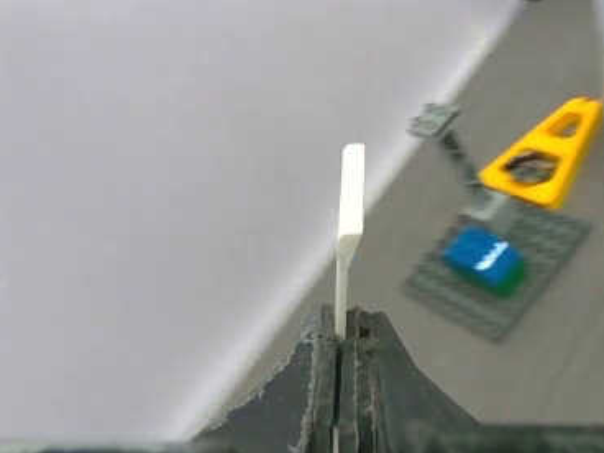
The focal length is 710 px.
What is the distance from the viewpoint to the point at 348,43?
776 millimetres

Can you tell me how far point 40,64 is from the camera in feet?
1.993

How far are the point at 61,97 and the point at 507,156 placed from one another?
1.345ft

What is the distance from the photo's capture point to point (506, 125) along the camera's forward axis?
2.431 ft

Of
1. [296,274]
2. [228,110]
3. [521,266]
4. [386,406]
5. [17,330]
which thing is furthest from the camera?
[296,274]

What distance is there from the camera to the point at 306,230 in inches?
30.93

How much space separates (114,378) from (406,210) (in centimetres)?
33.4

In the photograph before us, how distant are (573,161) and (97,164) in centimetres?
42.7

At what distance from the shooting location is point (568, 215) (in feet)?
1.937

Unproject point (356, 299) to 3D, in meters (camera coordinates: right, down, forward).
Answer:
(0.055, 0.072, 0.696)

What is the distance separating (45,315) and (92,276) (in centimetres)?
5.2

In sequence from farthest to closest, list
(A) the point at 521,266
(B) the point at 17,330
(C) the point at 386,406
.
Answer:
1. (B) the point at 17,330
2. (A) the point at 521,266
3. (C) the point at 386,406

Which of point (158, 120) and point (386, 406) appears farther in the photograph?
point (158, 120)

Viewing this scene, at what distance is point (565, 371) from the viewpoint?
50.5 centimetres

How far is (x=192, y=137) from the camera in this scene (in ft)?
2.272

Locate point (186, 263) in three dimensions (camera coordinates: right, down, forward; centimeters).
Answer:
(-11.2, 3.7, 71.2)

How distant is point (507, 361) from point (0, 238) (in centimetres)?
42.7

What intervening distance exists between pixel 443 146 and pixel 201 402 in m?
0.370

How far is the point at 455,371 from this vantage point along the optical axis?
22.34 inches

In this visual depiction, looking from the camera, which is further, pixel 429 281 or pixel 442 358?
pixel 429 281

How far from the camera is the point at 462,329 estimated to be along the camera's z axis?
592mm

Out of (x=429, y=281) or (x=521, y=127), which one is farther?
(x=521, y=127)

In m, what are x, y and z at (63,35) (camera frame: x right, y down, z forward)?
(-0.198, -0.160, 0.613)
